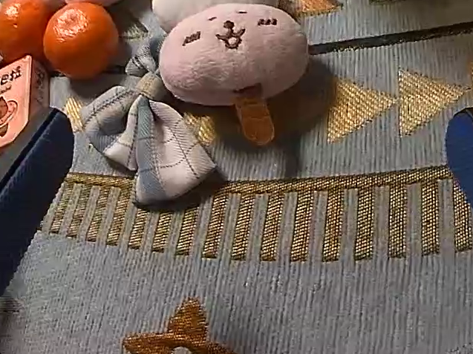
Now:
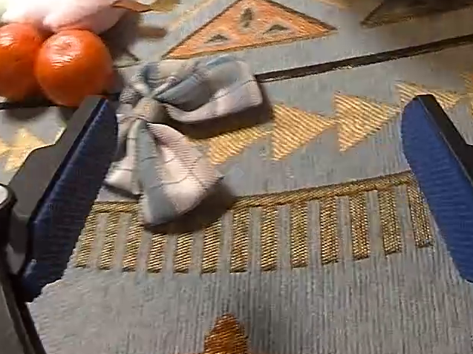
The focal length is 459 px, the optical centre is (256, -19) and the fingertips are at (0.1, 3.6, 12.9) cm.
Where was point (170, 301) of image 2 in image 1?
[145, 279]
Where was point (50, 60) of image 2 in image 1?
[56, 34]
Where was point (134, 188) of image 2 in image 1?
[129, 163]
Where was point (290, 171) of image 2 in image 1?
[275, 158]
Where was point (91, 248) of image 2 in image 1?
[82, 219]
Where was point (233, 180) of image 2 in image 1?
[221, 164]
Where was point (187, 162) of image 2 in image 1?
[183, 146]
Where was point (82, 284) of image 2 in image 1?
[71, 254]
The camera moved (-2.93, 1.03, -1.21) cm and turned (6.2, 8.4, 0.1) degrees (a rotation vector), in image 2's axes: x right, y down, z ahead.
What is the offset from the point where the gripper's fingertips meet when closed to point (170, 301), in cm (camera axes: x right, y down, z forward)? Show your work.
In image 1: (145, 279)
Lens distortion: too large to triangulate
Depth by eye: about 13.0 cm
Right of the camera: about -3.0 cm
Down from the camera: about 11.2 cm
From the fingertips = (right, down, depth) - fingertips = (-3.0, 11.2, 13.0) - (0.1, 3.6, 12.9) = (-3.1, 7.6, 0.1) cm
Between the fingers? no
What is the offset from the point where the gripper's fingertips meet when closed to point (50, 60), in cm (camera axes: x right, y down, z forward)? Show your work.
In image 1: (56, 34)
Lens distortion: noticeable, but triangulation still works here
Without the rotation = (56, 34) rotated by (-6.2, -8.4, -0.1) degrees = (-35, 92)
Parallax in x = -35 - 50 = -85 px
Pixels from centre = -35 - 256 = -291 px
Depth = (focal length * move right - pixels from centre * move ahead) / parallax = (459 * (-2.93) - (-291) * (-1.21)) / (-85) = (-1344.87 - 352.11) / (-85) = -1696.98 / (-85) = 20.0 cm
Right of the camera: about -9.7 cm
Down from the camera: about 3.7 cm
From the fingertips = (right, down, depth) - fingertips = (-9.7, 3.7, 20.0) - (0.1, 3.6, 12.9) = (-9.8, 0.1, 7.1) cm
Between the fingers? no
